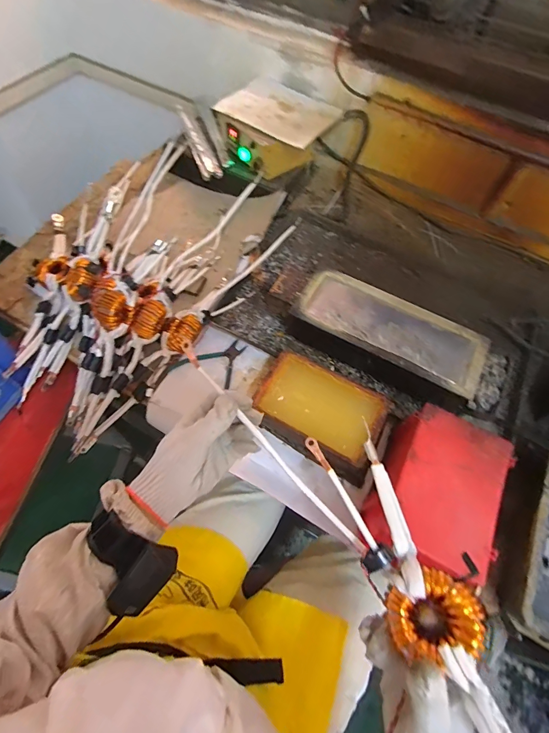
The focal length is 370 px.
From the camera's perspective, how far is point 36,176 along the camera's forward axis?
4.519 ft

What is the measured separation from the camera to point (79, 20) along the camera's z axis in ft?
4.244

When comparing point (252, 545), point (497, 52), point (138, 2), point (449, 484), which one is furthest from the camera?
point (138, 2)

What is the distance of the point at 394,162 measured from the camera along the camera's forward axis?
94.2cm

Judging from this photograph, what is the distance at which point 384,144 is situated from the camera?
2.989ft

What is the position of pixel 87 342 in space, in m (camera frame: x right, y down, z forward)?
(-0.358, -0.046, 0.702)

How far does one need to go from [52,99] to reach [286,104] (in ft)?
2.769

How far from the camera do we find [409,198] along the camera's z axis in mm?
984

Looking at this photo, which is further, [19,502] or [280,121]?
[280,121]

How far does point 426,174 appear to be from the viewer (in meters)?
0.934

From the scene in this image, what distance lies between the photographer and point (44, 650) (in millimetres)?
308

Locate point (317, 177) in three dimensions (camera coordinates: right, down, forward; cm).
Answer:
(11.8, -51.9, 100.6)

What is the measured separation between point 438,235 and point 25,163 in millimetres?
1429

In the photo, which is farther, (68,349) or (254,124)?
(254,124)

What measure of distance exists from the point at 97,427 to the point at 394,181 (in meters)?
0.959

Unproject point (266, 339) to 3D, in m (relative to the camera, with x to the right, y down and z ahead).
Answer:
(-0.015, -0.055, 0.736)

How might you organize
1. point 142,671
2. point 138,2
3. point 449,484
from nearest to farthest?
point 142,671 → point 449,484 → point 138,2

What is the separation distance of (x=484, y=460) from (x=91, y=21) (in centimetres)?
183.3

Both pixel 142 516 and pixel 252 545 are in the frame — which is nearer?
pixel 142 516

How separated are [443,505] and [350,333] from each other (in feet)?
1.014

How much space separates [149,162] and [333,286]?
53.4 centimetres

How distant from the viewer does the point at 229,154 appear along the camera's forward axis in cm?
94.7

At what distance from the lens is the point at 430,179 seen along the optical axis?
0.936 metres
